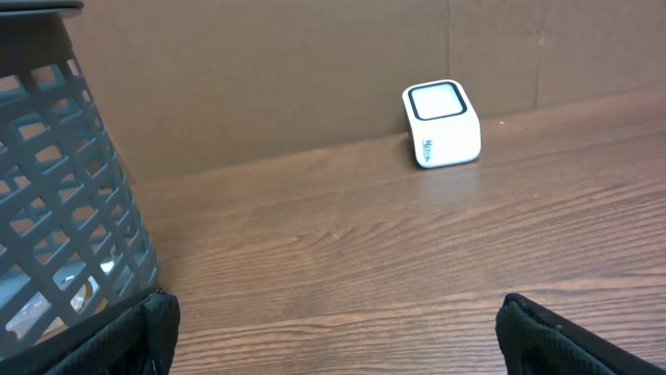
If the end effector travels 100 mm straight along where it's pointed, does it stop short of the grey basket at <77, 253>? yep
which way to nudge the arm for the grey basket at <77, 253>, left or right left
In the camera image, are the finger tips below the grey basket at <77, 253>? yep
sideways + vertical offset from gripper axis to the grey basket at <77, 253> left: 183 mm, down: 75 mm
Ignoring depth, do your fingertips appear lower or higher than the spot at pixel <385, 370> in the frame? higher
